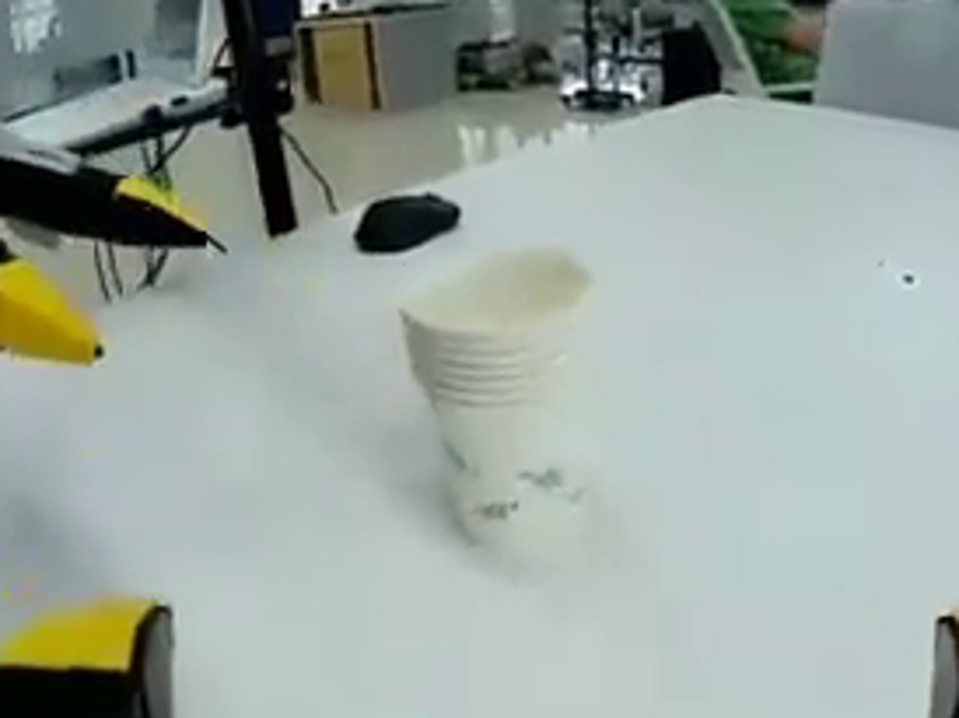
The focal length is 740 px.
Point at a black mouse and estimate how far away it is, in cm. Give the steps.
Position in the image: (397, 222)
Edges: (357, 228), (461, 216)
Apparent span = √((461 - 357)² + (228 - 216)²) = 105 px
Physical span ≈ 9.5 cm
Depth = focal length × physical span / apparent span = 740 × 9.5 / 105 = 67.0 cm
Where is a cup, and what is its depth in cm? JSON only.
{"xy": [491, 327], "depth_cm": 24.5}
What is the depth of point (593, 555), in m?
0.29
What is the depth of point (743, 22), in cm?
204.4
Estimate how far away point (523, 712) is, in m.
0.22
